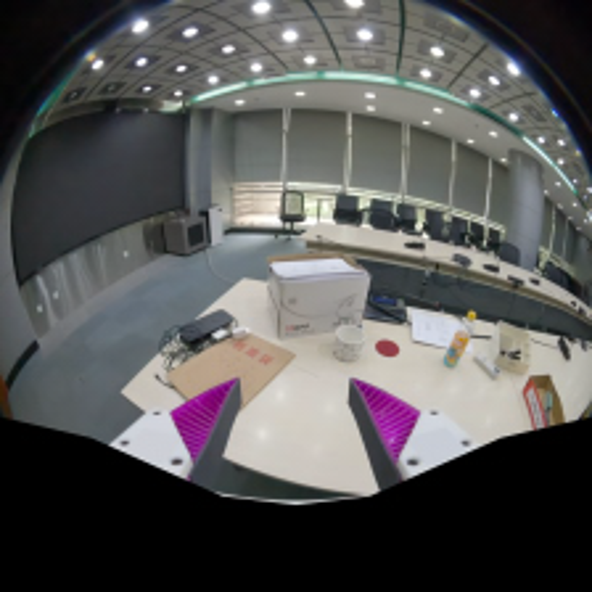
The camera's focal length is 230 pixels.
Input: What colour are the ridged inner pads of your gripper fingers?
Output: Bright purple or magenta.
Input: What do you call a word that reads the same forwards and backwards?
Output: A palindrome.
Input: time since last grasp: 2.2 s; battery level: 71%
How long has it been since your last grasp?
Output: It has been 2.2 seconds since my last grasp.
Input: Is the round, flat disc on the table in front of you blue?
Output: No, the round, flat disc on the table is red.
Input: Give me the range from the camera to the point at <313, 241>. (Unit: mm)
Output: approx. 2018 mm
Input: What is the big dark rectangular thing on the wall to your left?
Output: It looks like a large display screen.
